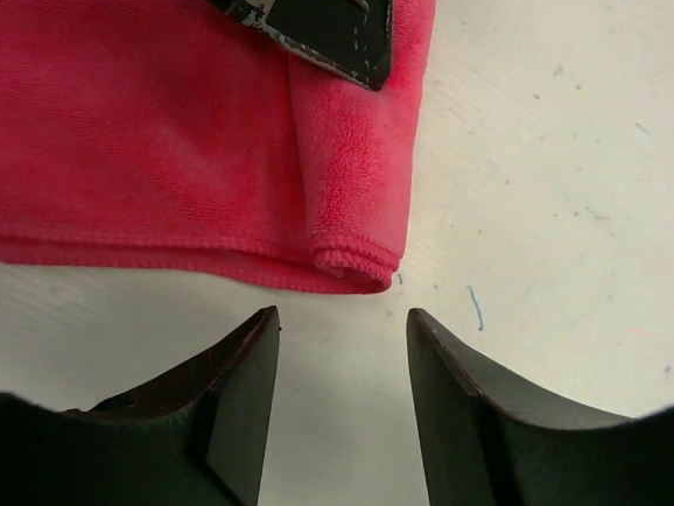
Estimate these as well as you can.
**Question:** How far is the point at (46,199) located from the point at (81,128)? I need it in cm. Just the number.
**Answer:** 3.0

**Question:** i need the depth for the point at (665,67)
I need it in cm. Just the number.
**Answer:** 26.0

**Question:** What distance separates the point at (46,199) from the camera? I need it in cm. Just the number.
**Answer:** 17.3

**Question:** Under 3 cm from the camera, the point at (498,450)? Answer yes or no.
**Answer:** No.

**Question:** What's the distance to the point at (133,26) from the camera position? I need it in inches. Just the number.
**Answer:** 7.0

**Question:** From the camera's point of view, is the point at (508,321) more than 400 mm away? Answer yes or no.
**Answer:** No.

